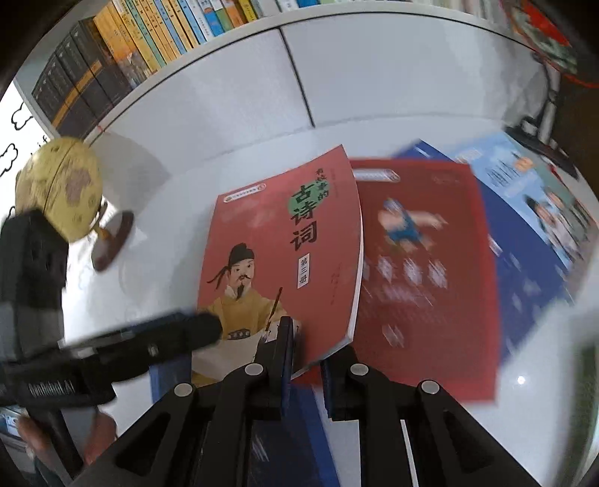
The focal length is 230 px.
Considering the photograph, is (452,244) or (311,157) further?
(311,157)

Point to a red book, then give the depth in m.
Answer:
(427,269), 0.156 m

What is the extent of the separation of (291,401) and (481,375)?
0.137m

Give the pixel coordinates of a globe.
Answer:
(61, 187)

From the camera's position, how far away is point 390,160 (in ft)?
0.715

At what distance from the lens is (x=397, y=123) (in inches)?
10.62

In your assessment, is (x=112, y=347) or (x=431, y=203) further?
(x=431, y=203)

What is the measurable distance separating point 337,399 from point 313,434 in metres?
0.093

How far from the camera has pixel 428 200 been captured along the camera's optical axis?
18.3 cm

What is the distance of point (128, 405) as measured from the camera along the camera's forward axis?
173 mm

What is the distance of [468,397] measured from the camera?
4.12 inches

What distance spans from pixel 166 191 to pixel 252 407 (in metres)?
0.410

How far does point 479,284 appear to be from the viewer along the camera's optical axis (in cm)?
13.7

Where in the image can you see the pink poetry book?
[284,243]

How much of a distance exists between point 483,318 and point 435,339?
0.143 ft

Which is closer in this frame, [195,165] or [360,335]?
[360,335]

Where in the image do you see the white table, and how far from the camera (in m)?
(232, 157), 0.332 m

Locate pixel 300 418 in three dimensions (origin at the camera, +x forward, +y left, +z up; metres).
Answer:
(0.137, 0.001, -0.108)

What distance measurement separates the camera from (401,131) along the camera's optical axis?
0.258 meters

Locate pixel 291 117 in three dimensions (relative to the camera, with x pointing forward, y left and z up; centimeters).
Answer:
(29.5, 1.6, 22.3)

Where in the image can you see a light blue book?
(531, 180)

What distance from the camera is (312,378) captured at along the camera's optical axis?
147 mm
